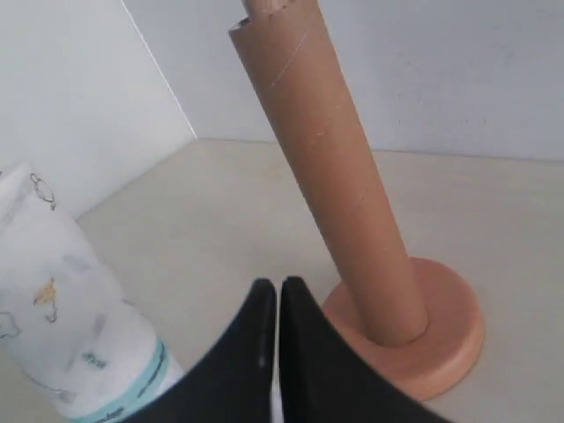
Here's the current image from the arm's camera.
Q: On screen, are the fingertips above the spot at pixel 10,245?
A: No.
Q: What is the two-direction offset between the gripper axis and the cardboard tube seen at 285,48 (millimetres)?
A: In the end effector's frame, pointing the fingers straight at the cardboard tube seen at 285,48 calls for a shift of 4 mm to the right and 64 mm up.
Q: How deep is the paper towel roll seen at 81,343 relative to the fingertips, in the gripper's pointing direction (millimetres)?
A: About 133 mm along the axis.
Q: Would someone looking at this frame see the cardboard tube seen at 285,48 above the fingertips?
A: Yes.
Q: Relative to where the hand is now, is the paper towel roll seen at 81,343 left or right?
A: Should be left.
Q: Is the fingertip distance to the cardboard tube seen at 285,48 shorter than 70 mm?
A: No.
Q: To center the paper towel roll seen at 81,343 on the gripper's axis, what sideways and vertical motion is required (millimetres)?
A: It's 128 mm to the left and 119 mm down.
